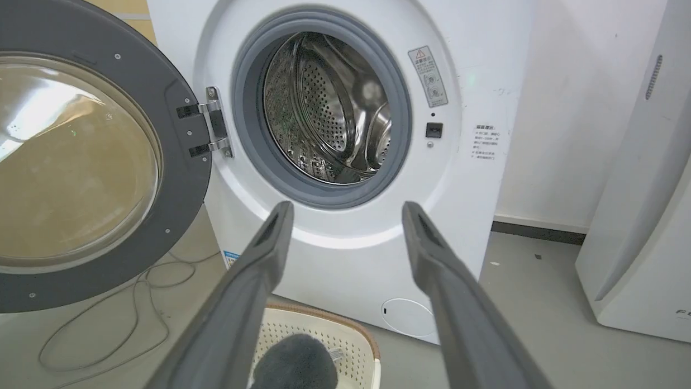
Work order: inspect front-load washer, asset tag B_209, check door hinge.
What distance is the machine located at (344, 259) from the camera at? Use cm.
Around 55.7 cm.
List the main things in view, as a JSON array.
["washing machine", "basket", "dark grey fuzzy item", "cable", "white appliance at right", "gripper fingers"]
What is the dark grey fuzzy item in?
a basket
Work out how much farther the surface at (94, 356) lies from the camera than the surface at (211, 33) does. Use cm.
Just about 15.5 cm.
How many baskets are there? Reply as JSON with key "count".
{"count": 1}
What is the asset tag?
B_209
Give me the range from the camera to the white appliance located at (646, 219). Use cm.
Somewhere near 49.8 cm.
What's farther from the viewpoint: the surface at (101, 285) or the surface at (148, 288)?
Looks like the surface at (148, 288).
